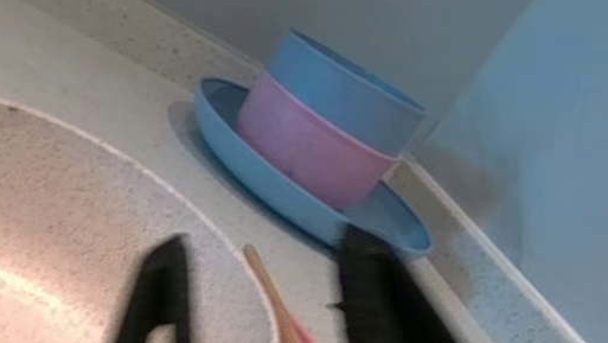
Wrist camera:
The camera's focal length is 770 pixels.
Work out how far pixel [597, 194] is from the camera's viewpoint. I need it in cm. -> 60.0
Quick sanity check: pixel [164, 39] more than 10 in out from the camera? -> Yes.
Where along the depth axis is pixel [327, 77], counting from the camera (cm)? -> 53.2
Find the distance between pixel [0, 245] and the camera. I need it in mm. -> 236
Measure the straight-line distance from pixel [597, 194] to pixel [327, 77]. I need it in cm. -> 22.6
